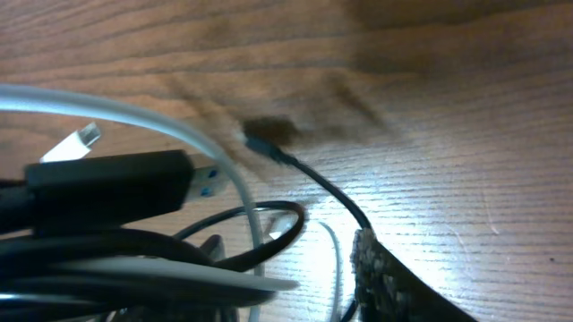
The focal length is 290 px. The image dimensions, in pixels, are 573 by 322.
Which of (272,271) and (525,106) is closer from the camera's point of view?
(525,106)

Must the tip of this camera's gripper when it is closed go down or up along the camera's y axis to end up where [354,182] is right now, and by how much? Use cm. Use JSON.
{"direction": "up", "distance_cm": 2.2}

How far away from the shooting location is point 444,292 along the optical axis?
0.160 m

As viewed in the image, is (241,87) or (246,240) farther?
(246,240)

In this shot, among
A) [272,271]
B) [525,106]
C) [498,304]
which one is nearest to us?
[525,106]

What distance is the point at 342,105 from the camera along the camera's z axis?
157 mm

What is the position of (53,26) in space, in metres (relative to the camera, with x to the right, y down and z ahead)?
(-0.175, -0.101, 0.219)

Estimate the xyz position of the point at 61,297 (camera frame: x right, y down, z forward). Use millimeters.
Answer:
(-52, 32, 67)

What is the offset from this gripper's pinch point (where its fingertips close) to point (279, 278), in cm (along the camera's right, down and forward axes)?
(-0.3, 4.6, 10.2)

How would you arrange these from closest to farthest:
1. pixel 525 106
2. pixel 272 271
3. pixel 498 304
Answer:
pixel 525 106
pixel 498 304
pixel 272 271

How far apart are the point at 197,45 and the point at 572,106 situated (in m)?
0.192

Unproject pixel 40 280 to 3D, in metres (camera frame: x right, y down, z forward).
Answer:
(-0.057, 0.028, 0.067)

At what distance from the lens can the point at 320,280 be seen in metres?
0.187

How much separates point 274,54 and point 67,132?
0.194 m

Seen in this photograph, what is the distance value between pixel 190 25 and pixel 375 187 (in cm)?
14.7

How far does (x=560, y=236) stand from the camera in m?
0.135

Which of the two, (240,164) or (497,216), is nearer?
(497,216)

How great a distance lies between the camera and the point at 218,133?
7.42 inches

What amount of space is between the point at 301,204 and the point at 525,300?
0.125 meters

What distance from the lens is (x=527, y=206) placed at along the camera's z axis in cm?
13.7

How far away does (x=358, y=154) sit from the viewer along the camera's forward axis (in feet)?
0.524

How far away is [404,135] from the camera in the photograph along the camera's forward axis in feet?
0.490

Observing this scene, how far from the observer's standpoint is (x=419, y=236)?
0.519 ft

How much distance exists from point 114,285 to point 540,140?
6.78 inches

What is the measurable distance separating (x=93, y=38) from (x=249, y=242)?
0.184 metres

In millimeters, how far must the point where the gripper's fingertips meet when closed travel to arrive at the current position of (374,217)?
87

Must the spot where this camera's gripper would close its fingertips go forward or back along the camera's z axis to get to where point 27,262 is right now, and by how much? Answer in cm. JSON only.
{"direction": "back", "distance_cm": 2.8}
